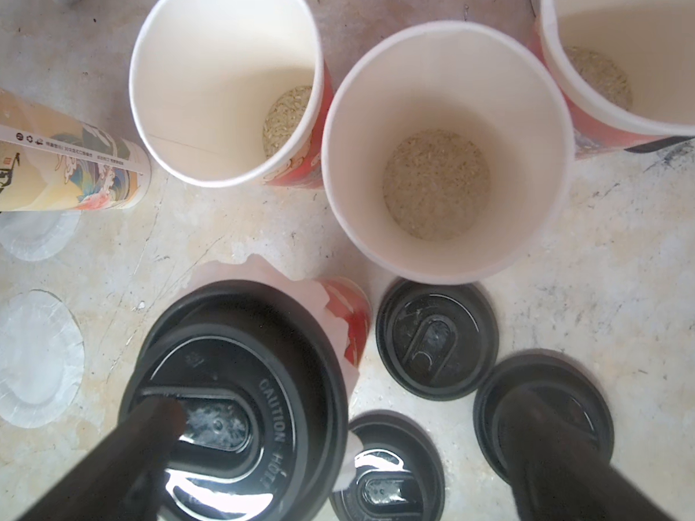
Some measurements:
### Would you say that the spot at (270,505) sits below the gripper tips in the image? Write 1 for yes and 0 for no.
1.

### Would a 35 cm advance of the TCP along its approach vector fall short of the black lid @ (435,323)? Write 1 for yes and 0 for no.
0

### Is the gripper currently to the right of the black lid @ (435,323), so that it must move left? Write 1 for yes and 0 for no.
0

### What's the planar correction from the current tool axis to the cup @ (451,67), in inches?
The alignment correction needed for the cup @ (451,67) in the gripper's own frame is 1.8 in to the right and 2.5 in up.

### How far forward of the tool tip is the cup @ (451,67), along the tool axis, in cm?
10.4 cm in the pointing direction.

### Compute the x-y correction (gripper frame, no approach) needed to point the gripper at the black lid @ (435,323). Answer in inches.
You'd move 2.9 in to the right and 4.3 in down.

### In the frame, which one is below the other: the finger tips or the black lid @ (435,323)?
The finger tips appear below the black lid @ (435,323) in the frame.

